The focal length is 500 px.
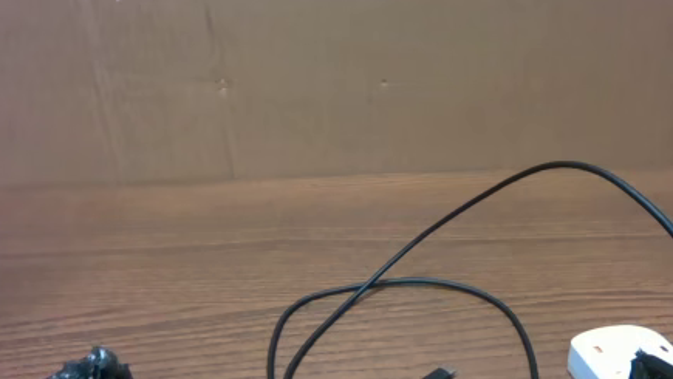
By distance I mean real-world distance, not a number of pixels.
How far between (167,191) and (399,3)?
35.4 cm

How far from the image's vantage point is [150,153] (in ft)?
2.136

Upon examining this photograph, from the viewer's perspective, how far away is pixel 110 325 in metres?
0.408

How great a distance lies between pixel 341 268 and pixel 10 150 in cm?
47.8

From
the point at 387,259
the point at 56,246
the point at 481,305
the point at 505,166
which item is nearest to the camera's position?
the point at 481,305

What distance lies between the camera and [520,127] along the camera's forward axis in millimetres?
594

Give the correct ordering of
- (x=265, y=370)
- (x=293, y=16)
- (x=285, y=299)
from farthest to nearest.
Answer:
(x=293, y=16) > (x=285, y=299) > (x=265, y=370)

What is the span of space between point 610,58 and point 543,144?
0.123 metres

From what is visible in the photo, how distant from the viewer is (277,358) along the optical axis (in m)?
0.357

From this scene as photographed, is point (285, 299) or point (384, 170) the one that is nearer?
point (285, 299)

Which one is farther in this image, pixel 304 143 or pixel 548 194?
pixel 304 143

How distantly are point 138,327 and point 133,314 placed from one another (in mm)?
18

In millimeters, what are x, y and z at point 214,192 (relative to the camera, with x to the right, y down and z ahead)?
(-145, 4, 620)

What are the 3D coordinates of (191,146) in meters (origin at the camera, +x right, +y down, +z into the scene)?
(-0.178, -0.053, 0.642)

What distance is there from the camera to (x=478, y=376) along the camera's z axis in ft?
1.059

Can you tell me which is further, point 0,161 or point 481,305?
point 0,161

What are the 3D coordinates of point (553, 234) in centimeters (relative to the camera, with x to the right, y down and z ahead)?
(21.1, 4.4, 47.0)

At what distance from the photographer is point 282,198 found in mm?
588

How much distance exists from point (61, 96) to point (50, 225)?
161mm

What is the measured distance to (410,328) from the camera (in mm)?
371

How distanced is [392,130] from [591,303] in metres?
0.315

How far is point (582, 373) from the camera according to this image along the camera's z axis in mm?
298

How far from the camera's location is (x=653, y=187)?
0.540 metres
